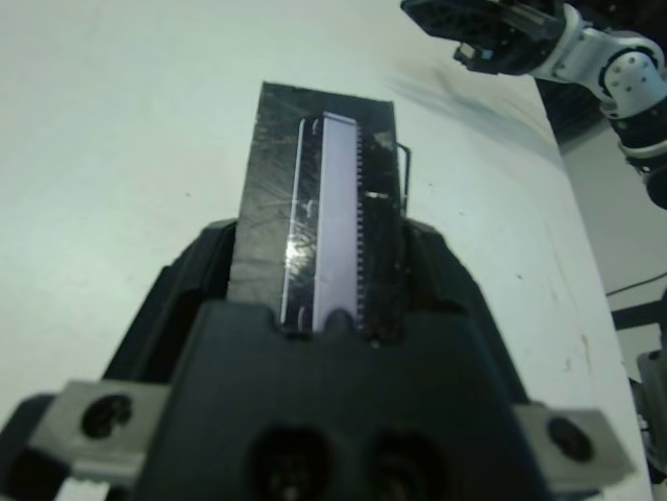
For point [567, 47] and point [375, 27], whose distance to the camera is larger?
=> The more distant is point [375, 27].
For point [252, 210] and point [286, 77], whose distance to the camera is larger?
=> The more distant is point [286, 77].
For point [180, 47] and point [76, 50], whose distance to the camera is larger?
=> The more distant is point [180, 47].
How far into the scene is point [343, 235], counting from the camera in inches?
=> Around 3.5 inches.
